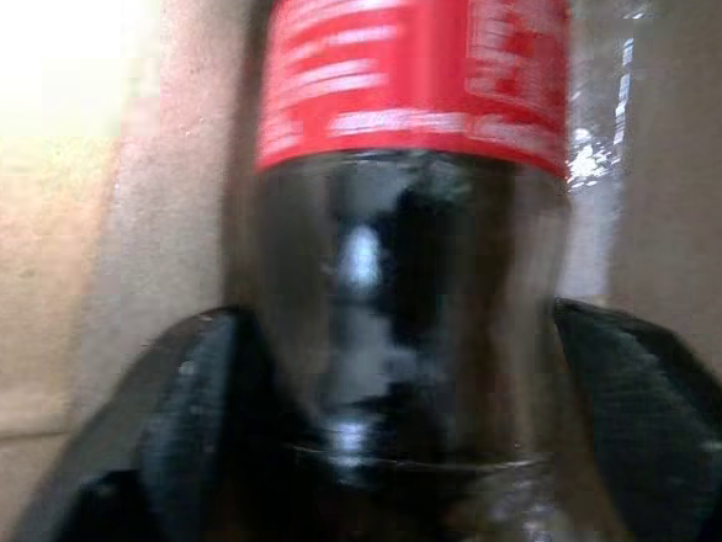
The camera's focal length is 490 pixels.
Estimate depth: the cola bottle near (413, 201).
about 7.6 centimetres
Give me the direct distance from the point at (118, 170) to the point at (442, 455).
about 7.6 centimetres
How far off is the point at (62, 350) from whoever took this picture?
about 7.8 centimetres
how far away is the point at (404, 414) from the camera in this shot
about 7.9 centimetres
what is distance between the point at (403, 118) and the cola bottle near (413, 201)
about 1.3 centimetres
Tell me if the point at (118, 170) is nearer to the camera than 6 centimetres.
no
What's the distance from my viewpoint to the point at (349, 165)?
about 7.9 centimetres
